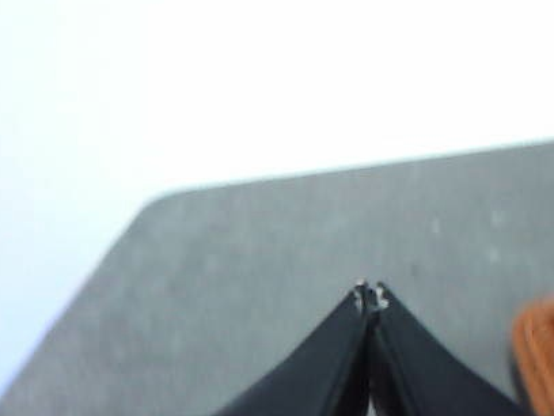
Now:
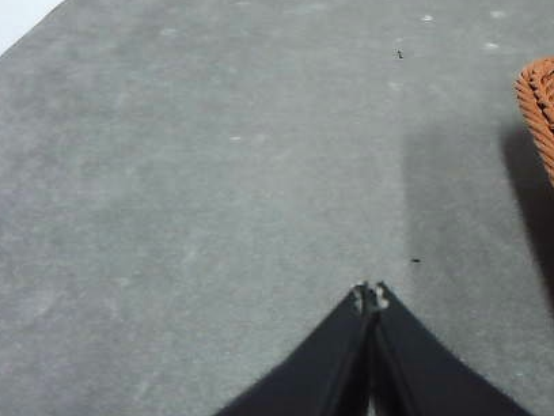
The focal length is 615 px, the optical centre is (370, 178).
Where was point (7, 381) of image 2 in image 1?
out of view
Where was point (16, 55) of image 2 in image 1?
[84, 300]
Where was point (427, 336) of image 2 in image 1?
on the gripper
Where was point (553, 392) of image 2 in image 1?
out of view
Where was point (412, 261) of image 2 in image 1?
out of view
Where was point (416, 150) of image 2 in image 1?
hidden
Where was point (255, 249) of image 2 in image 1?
out of view
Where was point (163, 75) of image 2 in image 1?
[210, 311]
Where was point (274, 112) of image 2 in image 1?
hidden
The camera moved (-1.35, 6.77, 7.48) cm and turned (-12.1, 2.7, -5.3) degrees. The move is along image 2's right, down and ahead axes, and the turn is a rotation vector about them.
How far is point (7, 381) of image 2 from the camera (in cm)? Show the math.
Match in image 1: out of view, so can't triangulate
Estimated depth: about 25.3 cm
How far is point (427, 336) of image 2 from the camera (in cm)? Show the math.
Match in image 1: it moves with the camera, so can't triangulate
Estimated depth: about 10.5 cm
